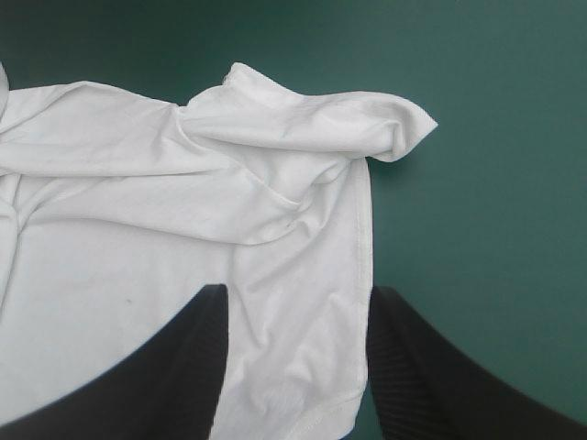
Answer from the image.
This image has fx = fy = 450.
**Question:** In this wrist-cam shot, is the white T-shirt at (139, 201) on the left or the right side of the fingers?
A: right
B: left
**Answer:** B

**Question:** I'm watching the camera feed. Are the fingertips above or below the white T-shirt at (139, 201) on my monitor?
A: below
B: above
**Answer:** A

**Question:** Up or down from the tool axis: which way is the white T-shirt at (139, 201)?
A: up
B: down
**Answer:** B

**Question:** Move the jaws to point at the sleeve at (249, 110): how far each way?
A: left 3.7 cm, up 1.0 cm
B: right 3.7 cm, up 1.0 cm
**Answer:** A

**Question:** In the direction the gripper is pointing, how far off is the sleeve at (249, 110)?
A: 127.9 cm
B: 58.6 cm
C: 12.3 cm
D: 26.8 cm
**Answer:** D

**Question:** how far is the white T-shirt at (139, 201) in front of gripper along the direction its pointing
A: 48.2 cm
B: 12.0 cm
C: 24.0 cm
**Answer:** C

